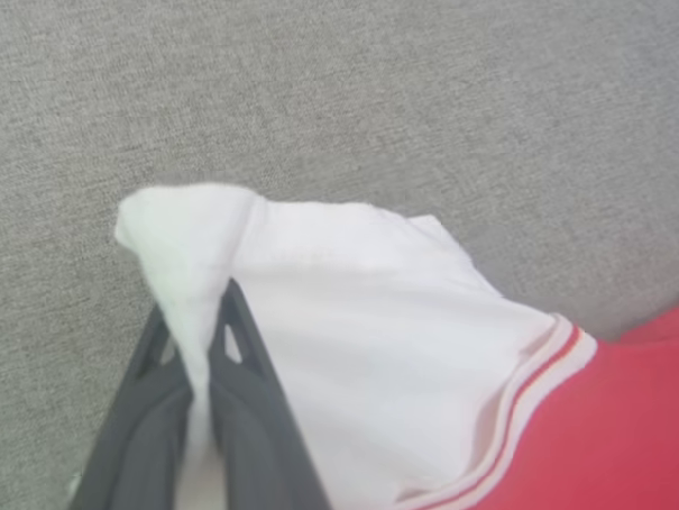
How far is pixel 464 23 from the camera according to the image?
0.245 metres

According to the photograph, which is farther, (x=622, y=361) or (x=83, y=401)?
(x=622, y=361)

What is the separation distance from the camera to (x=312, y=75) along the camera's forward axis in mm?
212

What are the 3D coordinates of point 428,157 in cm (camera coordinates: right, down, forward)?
(3.2, -3.6, 21.6)

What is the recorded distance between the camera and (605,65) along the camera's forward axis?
0.261m

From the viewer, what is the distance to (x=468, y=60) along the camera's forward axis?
238 mm

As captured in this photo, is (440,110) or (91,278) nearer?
(91,278)

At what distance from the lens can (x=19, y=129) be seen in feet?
0.558

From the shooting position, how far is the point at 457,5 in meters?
0.247

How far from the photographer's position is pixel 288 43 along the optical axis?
0.704 feet

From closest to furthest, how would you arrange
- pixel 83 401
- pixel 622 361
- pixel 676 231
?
pixel 83 401
pixel 622 361
pixel 676 231

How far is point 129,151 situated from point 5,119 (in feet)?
0.145

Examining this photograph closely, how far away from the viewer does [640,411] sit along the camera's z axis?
0.665 feet

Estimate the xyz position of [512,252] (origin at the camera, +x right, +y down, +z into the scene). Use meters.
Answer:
(0.060, -0.001, 0.215)

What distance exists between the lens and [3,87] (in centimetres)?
17.4

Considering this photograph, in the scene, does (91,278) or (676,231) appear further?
(676,231)

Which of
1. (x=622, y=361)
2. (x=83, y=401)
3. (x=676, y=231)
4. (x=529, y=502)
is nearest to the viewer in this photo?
(x=83, y=401)

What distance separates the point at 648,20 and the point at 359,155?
16.7 cm

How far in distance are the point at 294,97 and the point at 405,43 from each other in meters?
0.056

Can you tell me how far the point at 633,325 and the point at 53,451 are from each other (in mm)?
203

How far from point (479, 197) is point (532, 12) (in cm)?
9.9

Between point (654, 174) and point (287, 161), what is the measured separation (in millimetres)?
152

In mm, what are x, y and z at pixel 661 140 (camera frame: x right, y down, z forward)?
(131, -47, 256)
